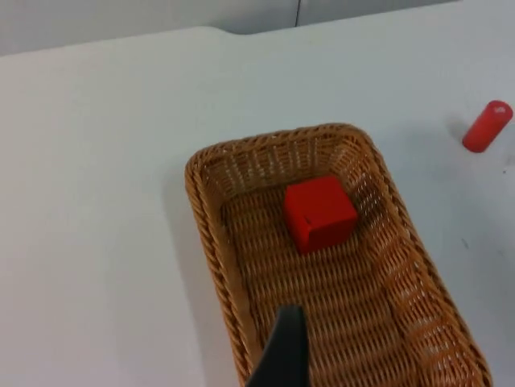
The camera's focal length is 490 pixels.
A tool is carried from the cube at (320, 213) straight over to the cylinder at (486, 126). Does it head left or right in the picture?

right

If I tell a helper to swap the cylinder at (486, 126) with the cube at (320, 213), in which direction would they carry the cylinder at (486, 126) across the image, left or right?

left

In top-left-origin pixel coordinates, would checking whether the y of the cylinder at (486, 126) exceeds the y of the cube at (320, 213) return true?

no

